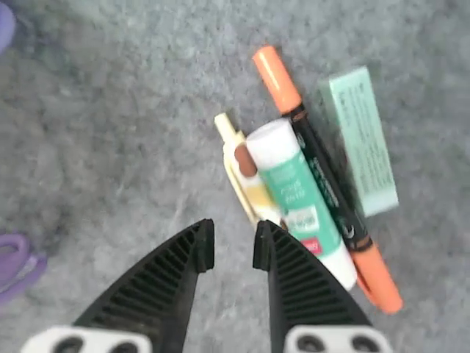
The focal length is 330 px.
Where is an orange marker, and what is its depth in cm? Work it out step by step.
Pixel: (376, 282)
Edges: (263, 48), (391, 312)
Size in the image = √((391 − 263)² + (312 − 48)²) = 293 px
Physical size ≈ 13.6 cm
Depth = focal length × physical size ÷ size in the image = 330 × 13.6 ÷ 293 = 15.3 cm
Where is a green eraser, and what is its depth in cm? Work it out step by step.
Pixel: (349, 104)
Edges: (341, 74), (374, 214)
Size in the image = √((374 − 341)² + (214 − 74)²) = 144 px
Physical size ≈ 6.4 cm
Depth = focal length × physical size ÷ size in the image = 330 × 6.4 ÷ 144 = 14.7 cm
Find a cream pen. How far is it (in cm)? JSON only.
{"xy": [252, 193], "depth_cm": 15.1}
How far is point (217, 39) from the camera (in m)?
0.14
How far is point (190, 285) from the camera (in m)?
0.11
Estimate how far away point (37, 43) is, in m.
0.14
